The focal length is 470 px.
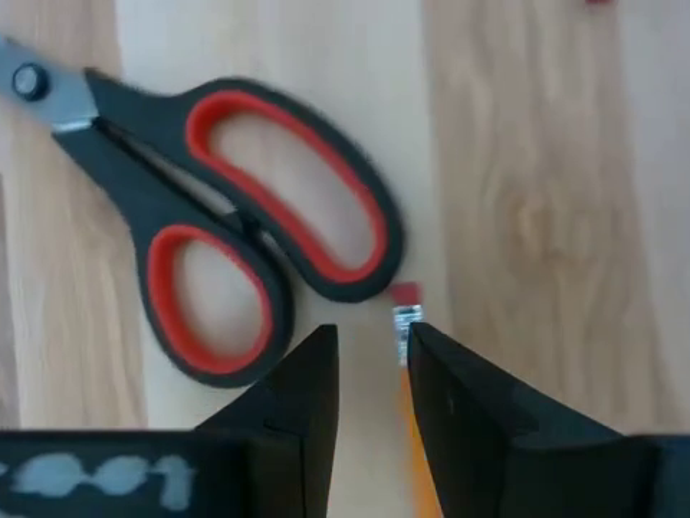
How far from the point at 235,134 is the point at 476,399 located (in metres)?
0.095

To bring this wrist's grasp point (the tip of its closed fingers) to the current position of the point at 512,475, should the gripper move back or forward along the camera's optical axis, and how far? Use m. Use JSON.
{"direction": "back", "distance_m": 0.049}

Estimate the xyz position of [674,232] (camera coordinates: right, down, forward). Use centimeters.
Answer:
(7.8, -0.6, 11.1)

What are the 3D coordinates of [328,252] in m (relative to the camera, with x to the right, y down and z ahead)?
(-0.004, -0.002, 0.122)

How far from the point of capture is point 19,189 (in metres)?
0.140

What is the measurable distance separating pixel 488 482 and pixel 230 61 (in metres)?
0.120

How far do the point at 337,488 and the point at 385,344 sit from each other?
0.041 metres

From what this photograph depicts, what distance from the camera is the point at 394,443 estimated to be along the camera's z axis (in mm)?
120

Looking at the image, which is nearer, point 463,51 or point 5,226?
point 463,51

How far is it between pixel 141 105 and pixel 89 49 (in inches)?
1.23

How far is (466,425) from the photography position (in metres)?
0.074

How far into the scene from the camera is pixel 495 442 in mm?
64

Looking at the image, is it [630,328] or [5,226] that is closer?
[630,328]

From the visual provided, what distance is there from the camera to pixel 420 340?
9.7cm

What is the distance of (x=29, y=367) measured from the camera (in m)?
0.138

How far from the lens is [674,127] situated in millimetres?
111

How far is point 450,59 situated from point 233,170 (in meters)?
0.063

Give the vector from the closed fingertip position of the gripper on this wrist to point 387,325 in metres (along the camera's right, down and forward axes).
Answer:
(0.003, -0.003, 0.011)

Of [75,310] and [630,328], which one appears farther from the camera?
[75,310]

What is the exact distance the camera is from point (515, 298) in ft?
0.381

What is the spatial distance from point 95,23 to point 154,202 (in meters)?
0.061

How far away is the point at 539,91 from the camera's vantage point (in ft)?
0.382

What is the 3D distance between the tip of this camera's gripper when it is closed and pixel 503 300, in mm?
34

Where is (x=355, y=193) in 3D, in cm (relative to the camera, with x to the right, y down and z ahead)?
(0.3, -1.7, 11.9)

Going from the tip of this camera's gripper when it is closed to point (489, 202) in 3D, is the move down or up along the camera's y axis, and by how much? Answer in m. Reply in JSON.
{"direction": "up", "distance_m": 0.034}
